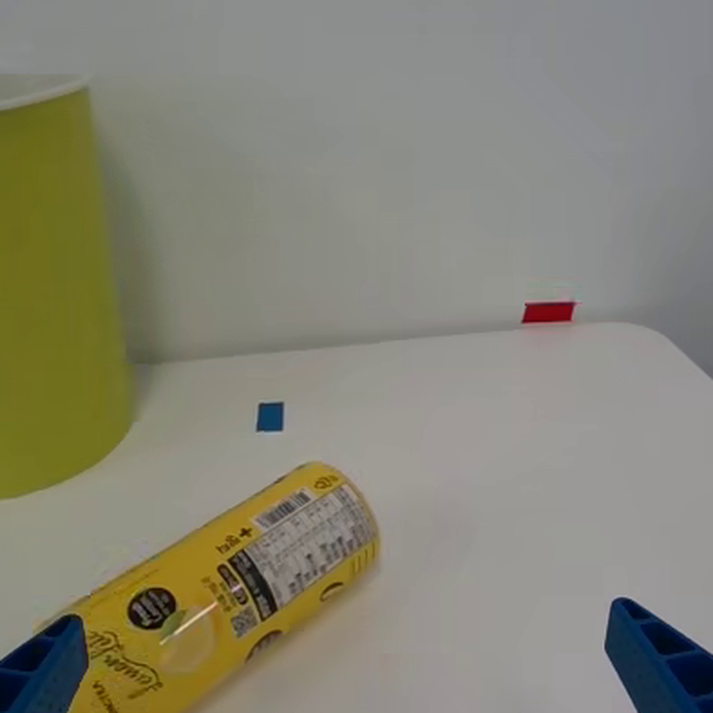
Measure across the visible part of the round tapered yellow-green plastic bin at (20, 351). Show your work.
Real size ≈ 27.8 cm
Edge pixels: (23, 76), (23, 493)
Size in pixels = 493 − 76 = 417 px
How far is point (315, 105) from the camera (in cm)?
51.0
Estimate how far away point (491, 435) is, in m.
0.489
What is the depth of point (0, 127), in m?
0.346
